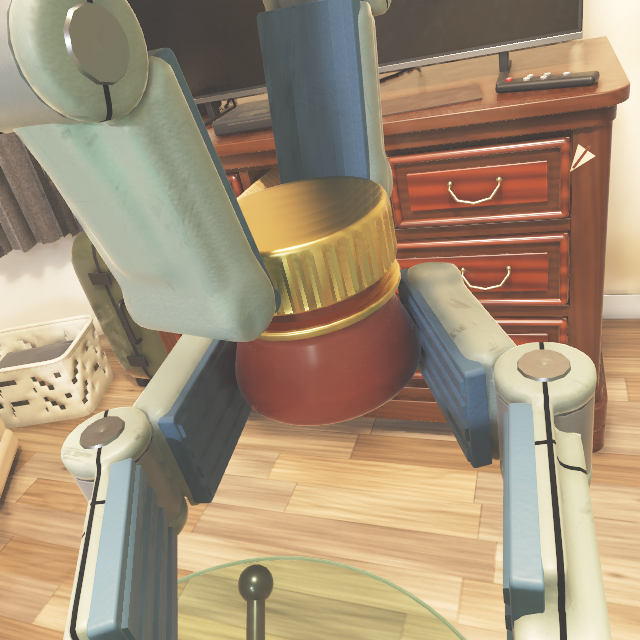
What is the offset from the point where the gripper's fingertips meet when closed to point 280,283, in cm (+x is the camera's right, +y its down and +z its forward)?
(-0.8, -1.2, -3.3)

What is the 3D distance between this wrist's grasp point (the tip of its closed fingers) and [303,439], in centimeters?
147.4

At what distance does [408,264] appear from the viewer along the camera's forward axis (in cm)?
120.8

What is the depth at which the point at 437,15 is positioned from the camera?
1.140 metres

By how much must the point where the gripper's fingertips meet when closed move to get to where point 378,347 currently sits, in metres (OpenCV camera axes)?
(0.009, -0.001, -0.021)

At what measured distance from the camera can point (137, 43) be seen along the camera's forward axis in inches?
2.48

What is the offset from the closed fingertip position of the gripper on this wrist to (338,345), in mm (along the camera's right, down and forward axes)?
(1, -2, -24)

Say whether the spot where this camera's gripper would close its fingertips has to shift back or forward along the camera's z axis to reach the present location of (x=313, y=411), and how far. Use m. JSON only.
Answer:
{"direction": "back", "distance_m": 0.022}

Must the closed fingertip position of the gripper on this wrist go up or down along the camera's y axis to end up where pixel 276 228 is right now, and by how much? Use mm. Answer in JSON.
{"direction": "up", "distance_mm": 22}

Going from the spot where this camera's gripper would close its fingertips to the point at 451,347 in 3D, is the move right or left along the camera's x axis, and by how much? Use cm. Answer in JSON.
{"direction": "right", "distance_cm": 2.1}

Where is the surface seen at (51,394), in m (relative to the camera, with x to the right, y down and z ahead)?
(-0.864, 0.240, 1.824)

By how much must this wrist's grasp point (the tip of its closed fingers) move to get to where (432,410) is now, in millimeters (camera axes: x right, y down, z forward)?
(275, 216, 1268)

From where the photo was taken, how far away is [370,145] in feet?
0.378

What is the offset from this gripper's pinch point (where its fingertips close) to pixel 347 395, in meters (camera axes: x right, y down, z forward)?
(0.003, 0.008, -0.023)

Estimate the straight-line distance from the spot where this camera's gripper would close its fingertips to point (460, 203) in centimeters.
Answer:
103.5

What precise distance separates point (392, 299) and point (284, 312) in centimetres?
2.6

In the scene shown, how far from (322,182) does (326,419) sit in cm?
4.7

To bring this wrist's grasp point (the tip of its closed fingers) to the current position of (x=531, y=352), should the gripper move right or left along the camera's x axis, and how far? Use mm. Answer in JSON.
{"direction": "right", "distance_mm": 32}

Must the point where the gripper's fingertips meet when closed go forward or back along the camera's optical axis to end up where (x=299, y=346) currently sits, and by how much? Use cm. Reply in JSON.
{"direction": "back", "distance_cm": 2.4}
